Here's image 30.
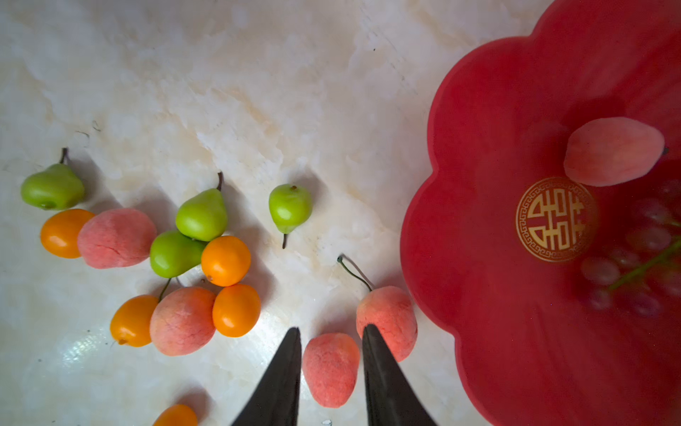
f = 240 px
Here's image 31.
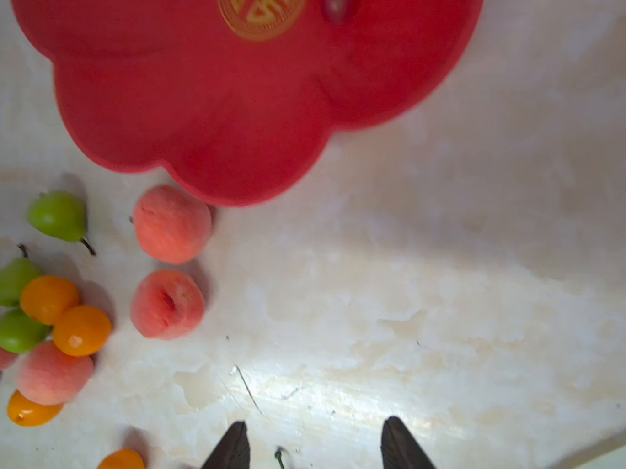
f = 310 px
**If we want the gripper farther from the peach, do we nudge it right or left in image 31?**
Right

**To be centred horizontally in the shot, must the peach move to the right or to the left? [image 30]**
Right

